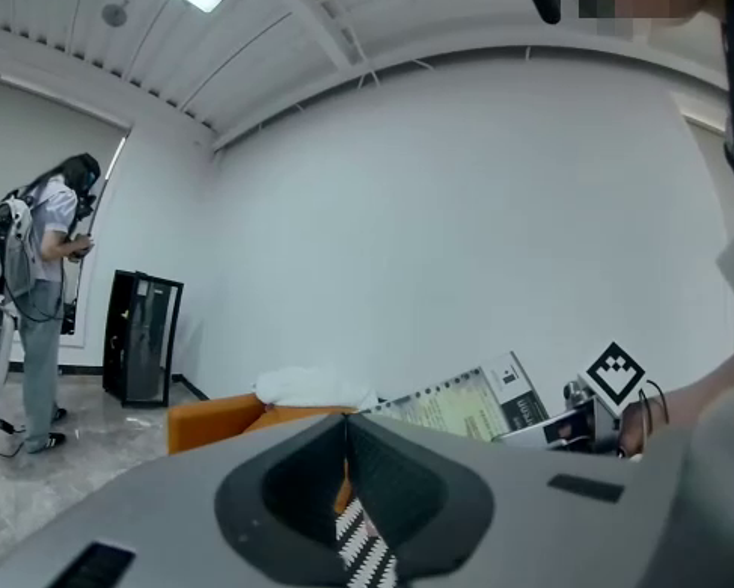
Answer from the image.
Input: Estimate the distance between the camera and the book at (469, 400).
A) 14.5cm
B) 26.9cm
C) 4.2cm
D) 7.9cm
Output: B) 26.9cm
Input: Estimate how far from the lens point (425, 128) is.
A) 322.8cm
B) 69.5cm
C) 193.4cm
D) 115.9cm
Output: D) 115.9cm
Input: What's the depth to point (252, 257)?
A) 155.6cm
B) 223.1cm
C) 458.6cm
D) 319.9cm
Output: A) 155.6cm
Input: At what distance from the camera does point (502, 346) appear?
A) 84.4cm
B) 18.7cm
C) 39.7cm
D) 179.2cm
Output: A) 84.4cm
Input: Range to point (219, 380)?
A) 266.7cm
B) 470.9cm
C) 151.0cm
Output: C) 151.0cm
